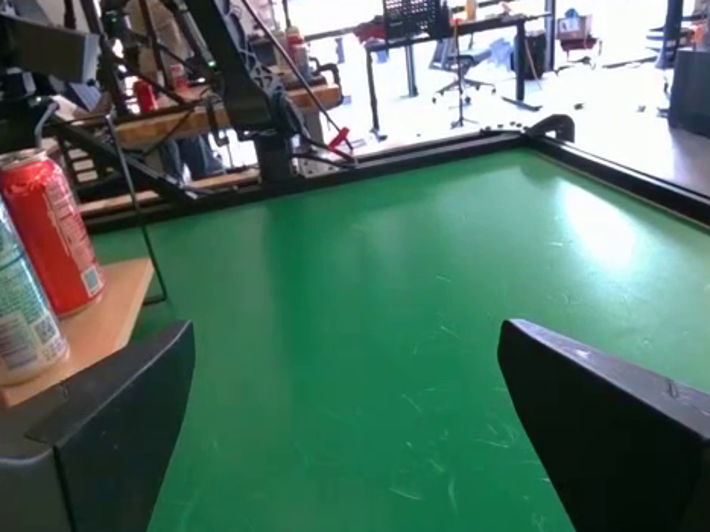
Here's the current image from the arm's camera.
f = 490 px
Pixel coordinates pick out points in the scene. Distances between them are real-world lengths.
measured distance the spot at [602, 277] to the spot at [645, 213]: 0.13 metres
the spot at [304, 251] range from camera: 0.52 metres
the spot at [695, 157] distance from viewpoint: 2.62 metres
camera-to-spot at [602, 277] distance: 0.40 metres
farthest of the spot at [645, 213] and the spot at [465, 339]: The spot at [645, 213]
nearer of the spot at [608, 440] and the spot at [687, 17]: The spot at [608, 440]
